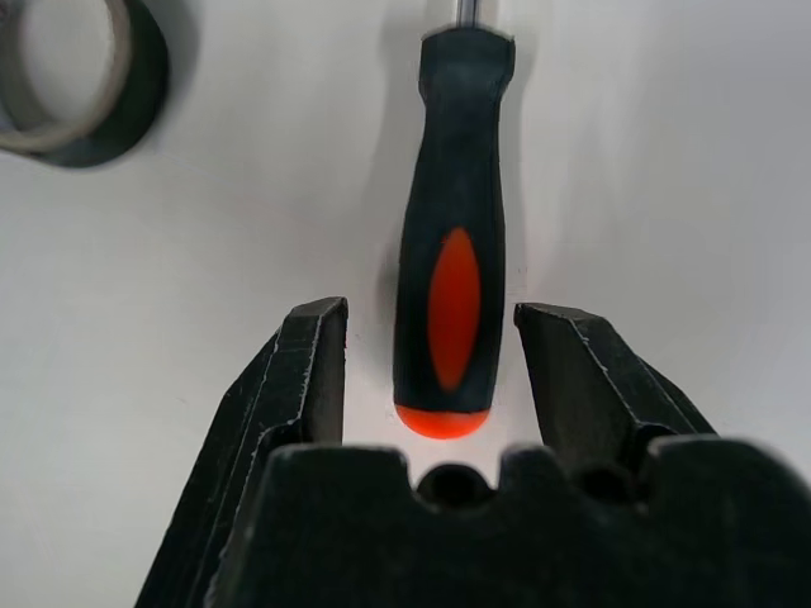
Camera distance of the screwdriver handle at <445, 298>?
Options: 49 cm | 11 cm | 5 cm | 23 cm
11 cm
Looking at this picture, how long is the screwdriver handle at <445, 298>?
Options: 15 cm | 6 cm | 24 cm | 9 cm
9 cm
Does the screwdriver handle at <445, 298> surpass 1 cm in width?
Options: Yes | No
Yes
